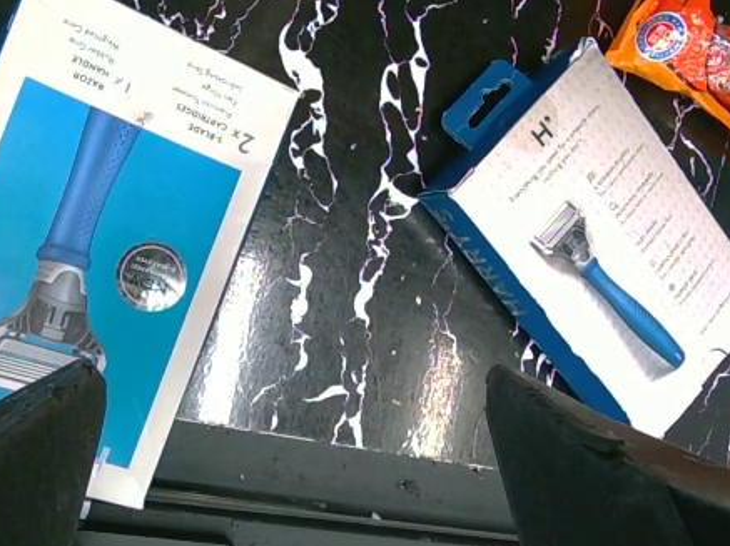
A gripper heading camera-left to come level with the razor at column 563, row 239 halts here. Which error is this, stopped short or overshot? -> Overshot
If the camera rolled a half turn around its lens axis, which side of the image would the razor at column 563, row 239 be on, right or left? -> Left
